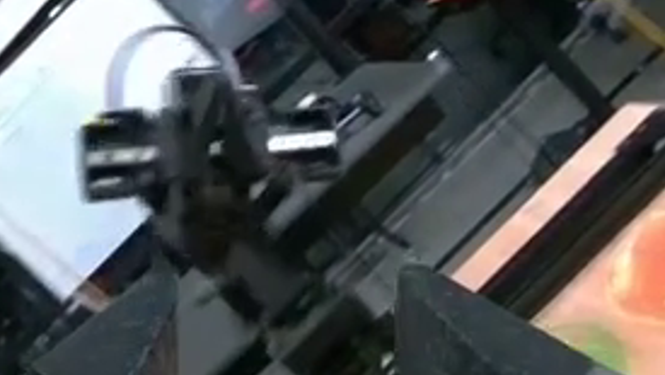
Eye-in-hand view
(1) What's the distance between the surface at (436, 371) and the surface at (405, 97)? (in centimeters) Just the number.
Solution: 101
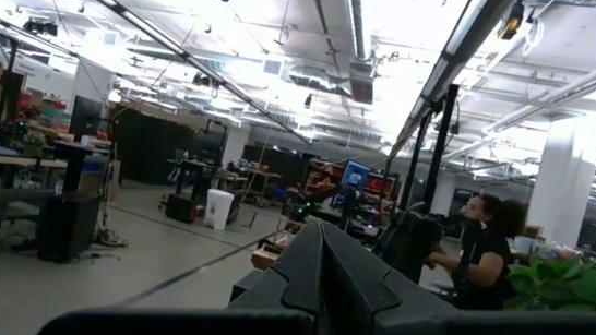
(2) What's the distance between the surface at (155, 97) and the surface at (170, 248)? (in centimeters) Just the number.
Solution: 276
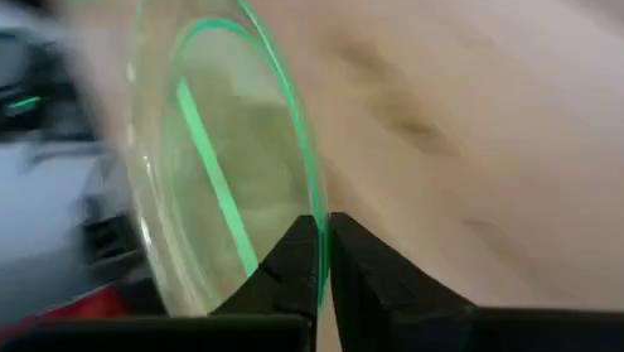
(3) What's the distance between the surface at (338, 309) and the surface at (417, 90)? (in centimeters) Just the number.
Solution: 8
